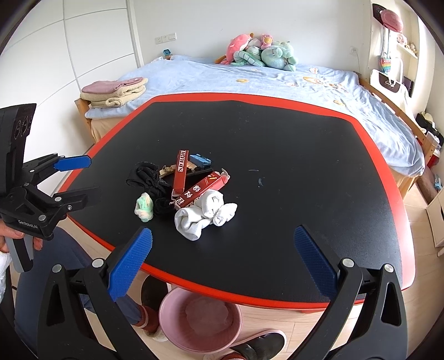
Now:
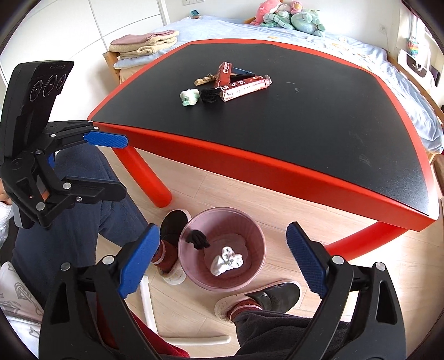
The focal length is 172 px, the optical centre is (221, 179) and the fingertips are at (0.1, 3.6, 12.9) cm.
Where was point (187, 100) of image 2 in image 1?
[142, 214]
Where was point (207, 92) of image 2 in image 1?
[162, 204]
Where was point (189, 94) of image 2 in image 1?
[143, 205]
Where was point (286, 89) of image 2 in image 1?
[248, 183]
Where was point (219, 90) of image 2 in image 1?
[174, 204]
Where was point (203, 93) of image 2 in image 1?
[158, 204]
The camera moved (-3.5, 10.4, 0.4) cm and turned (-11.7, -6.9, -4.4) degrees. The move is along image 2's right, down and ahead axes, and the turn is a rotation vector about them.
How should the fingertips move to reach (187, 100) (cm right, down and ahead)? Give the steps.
Same point in image 1: (142, 214)
Lens distortion: too large to triangulate
Estimated depth: about 21.8 cm
Right of the camera: about -4.8 cm
Down from the camera: about -11.1 cm
From the fingertips = (right, down, depth) - fingertips = (-4.8, -11.1, 21.8) - (0.1, 3.6, 12.9) = (-4.9, -14.7, 8.9) cm
Would the fingertips close on that exact spot? no
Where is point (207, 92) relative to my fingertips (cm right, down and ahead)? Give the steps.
Same point in image 1: (162, 204)
Lens distortion: too large to triangulate
Estimated depth: about 21.3 cm
Right of the camera: about -1.9 cm
Down from the camera: about -11.9 cm
From the fingertips = (right, down, depth) - fingertips = (-1.9, -11.9, 21.3) - (0.1, 3.6, 12.9) = (-2.0, -15.5, 8.4) cm
Would the fingertips close on that exact spot? no
